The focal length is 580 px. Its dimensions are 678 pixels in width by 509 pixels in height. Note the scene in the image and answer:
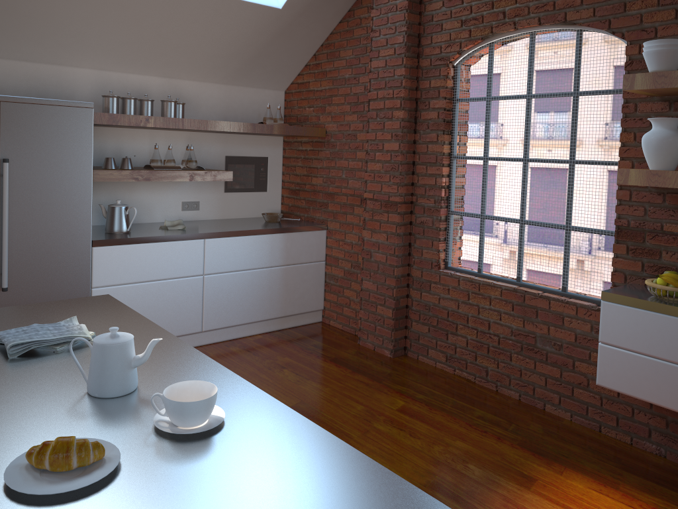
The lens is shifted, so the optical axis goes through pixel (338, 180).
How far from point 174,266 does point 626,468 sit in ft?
10.0

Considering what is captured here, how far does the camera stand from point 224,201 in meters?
5.25

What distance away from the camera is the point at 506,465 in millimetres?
2867

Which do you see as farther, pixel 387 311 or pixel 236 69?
pixel 236 69

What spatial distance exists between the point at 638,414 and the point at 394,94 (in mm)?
2520

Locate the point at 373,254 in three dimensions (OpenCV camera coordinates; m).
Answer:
(0.27, 0.56, 4.46)

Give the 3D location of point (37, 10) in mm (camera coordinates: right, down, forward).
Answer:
(-1975, -1118, 3814)

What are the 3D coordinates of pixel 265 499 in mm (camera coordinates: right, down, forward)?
(-127, 551, 1010)

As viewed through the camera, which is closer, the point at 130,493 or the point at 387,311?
the point at 130,493

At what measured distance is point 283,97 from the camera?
5597 mm

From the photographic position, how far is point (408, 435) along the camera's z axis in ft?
10.3

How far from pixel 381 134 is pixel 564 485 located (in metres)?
2.54

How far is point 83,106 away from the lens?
12.3 feet

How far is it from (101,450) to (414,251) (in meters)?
3.38

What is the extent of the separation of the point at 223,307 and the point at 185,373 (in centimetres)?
302

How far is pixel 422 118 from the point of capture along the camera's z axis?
426cm

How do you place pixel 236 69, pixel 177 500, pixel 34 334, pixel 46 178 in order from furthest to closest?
pixel 236 69
pixel 46 178
pixel 34 334
pixel 177 500

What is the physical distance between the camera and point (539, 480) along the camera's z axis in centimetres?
275

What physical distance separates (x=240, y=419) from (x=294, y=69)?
4.33 meters

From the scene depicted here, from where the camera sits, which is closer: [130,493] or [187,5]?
[130,493]

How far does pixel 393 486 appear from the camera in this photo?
3.50 ft

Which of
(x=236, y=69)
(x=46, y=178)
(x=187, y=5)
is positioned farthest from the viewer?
(x=236, y=69)

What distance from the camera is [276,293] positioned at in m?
4.81
